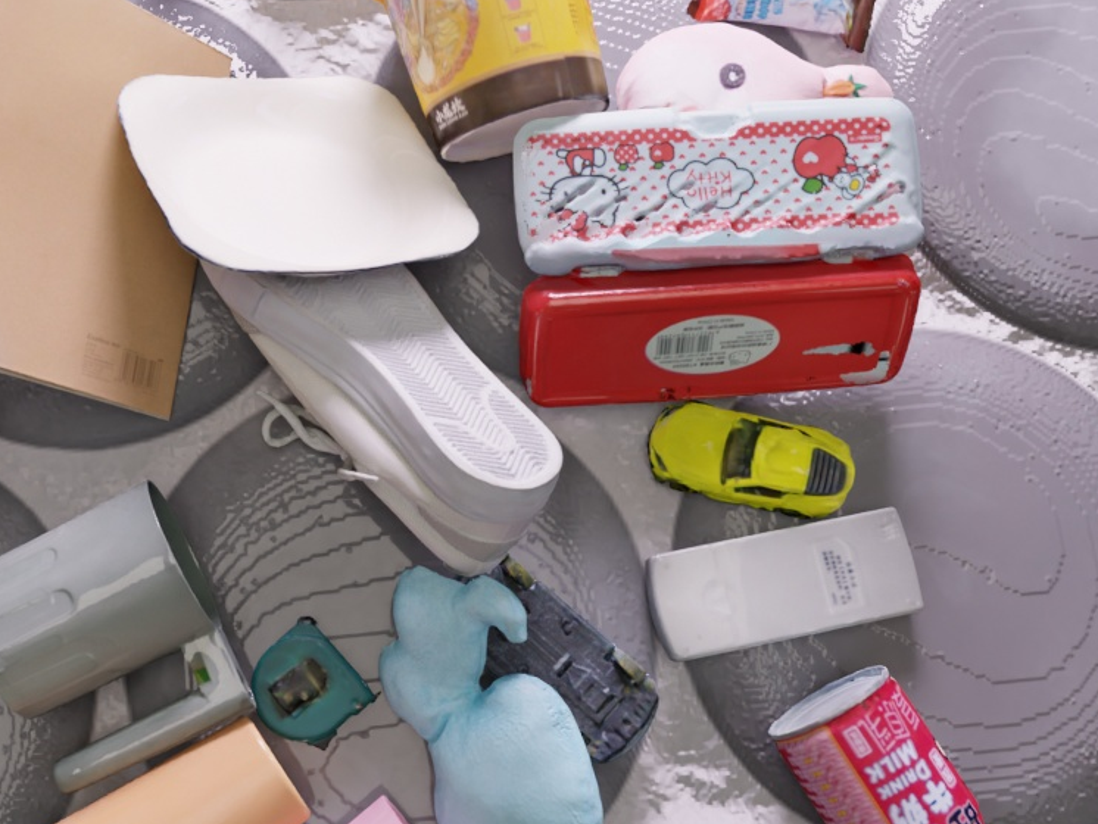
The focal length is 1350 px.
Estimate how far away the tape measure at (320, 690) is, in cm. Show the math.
Opposite edges: (268, 648), (341, 727)
True size parallel to the image plane ≈ 5.4 cm
Size in the image = √((341 − 268)² + (727 − 648)²) = 108 px
Depth = focal length × true size ÷ size in the image = 1350 × 5.4 ÷ 108 = 67.5 cm
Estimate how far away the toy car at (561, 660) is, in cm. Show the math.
Opposite edges: (495, 570), (658, 706)
True size parallel to the image plane ≈ 10.7 cm
Size in the image = √((658 − 495)² + (706 − 570)²) = 212 px
Depth = focal length × true size ÷ size in the image = 1350 × 10.7 ÷ 212 = 68.1 cm
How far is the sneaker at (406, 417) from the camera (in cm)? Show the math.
Opposite edges: (207, 261), (484, 572)
True size parallel to the image plane ≈ 21.3 cm
Size in the image = √((484 − 207)² + (572 − 261)²) = 416 px
Depth = focal length × true size ÷ size in the image = 1350 × 21.3 ÷ 416 = 69.1 cm
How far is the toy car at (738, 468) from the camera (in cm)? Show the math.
Opposite edges: (648, 438), (854, 482)
True size parallel to the image plane ≈ 10.9 cm
Size in the image = √((854 − 648)² + (482 − 438)²) = 211 px
Depth = focal length × true size ÷ size in the image = 1350 × 10.9 ÷ 211 = 69.7 cm
